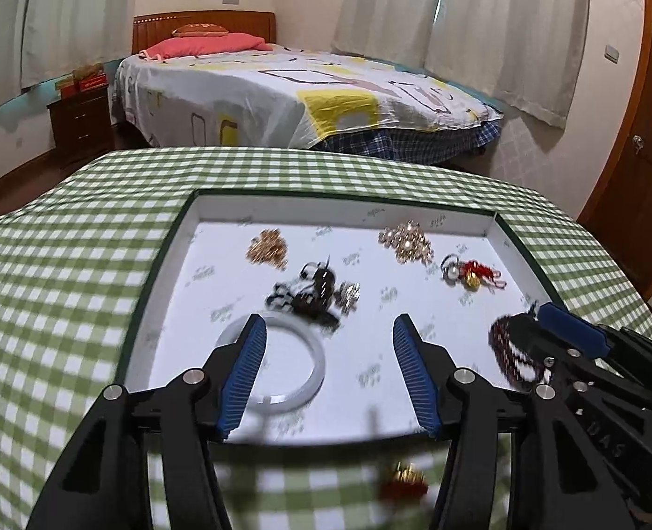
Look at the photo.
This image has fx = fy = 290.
Seen from the camera, pixel (x=308, y=322) lies at a depth of 20 centimetres.
The segment joining pixel (x=550, y=128) and pixel (x=160, y=209) has a length of 181 centimetres.
The camera sees pixel (x=464, y=33) at a depth of 111 centimetres.
Between pixel (x=190, y=463) and pixel (x=354, y=33), the one more in the foreground is pixel (x=190, y=463).
